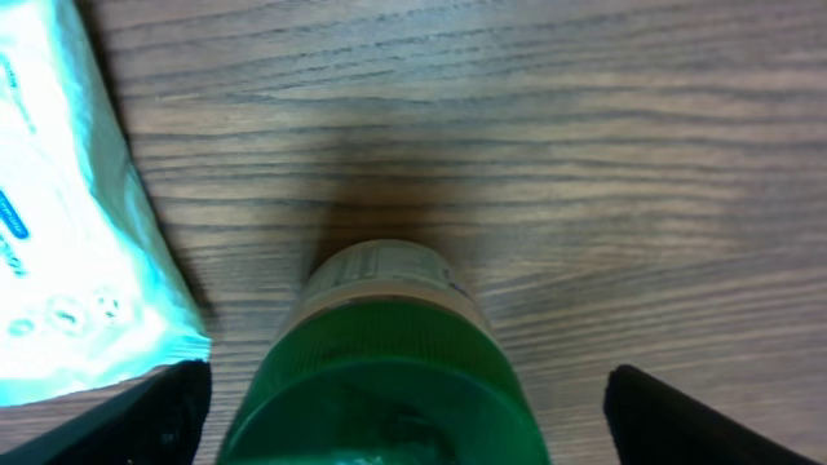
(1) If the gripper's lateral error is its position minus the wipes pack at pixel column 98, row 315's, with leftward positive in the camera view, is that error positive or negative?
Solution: negative
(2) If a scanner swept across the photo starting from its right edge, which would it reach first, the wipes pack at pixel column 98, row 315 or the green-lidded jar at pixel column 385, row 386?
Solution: the green-lidded jar
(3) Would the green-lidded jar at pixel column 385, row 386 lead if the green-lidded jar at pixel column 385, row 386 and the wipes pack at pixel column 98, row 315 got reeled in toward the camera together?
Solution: yes
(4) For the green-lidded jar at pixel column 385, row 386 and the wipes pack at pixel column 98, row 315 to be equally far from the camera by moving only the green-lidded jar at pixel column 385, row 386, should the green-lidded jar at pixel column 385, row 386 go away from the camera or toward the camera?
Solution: away from the camera
